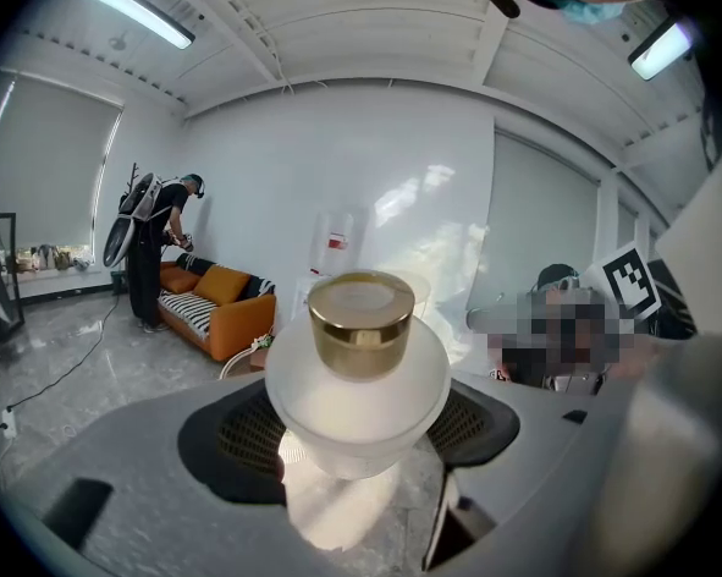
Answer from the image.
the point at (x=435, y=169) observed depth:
4 feet
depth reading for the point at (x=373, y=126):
4 feet
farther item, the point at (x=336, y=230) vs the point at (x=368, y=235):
the point at (x=368, y=235)
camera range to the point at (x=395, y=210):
4 feet
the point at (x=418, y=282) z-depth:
5 feet
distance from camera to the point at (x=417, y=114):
4 feet
